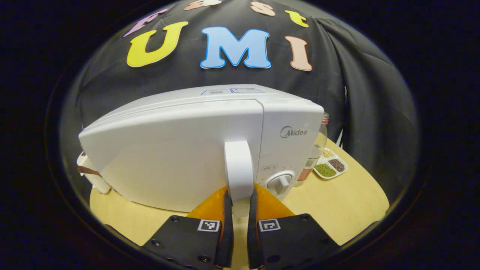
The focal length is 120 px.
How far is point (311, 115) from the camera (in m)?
0.103
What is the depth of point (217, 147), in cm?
10.4
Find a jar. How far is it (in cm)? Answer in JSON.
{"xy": [316, 149], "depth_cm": 21.0}
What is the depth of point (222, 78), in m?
0.517
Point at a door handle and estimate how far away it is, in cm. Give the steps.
Pixel: (239, 169)
Opposite edges: (226, 180), (253, 177)
Apparent span = sqrt((253 - 226)**2 + (180 - 177)**2) = 27 px
Actual span ~ 2.1 cm
Distance = focal length * actual span / apparent span = 120 * 2.1 / 27 = 9.3 cm
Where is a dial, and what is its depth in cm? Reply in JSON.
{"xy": [280, 182], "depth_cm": 14.0}
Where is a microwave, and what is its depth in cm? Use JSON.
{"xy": [210, 150], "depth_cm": 10.5}
